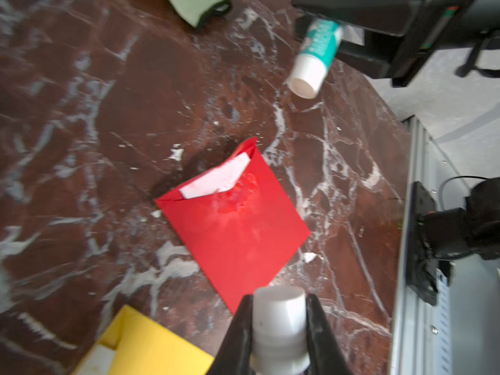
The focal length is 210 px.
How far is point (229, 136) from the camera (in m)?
0.22
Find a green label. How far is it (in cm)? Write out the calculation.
Location: (318, 46)
Edge pixels: (315, 56), (330, 21)
Apparent span = √((330 - 315)² + (56 - 21)²) = 38 px
True span ≈ 2.5 cm
Depth = focal length × true span / apparent span = 210 × 2.5 / 38 = 13.8 cm
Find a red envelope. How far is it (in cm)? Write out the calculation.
Location: (242, 228)
Edge pixels: (194, 257), (286, 194)
Apparent span = √((286 - 194)² + (257 - 194)²) = 112 px
True span ≈ 10.7 cm
Depth = focal length × true span / apparent span = 210 × 10.7 / 112 = 20.1 cm
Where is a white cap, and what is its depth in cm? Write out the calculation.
Location: (308, 73)
Edge pixels: (292, 69), (322, 83)
Apparent span = √((322 - 292)² + (83 - 69)²) = 33 px
True span ≈ 2.2 cm
Depth = focal length × true span / apparent span = 210 × 2.2 / 33 = 14.0 cm
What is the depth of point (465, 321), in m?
0.36
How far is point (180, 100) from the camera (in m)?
0.20
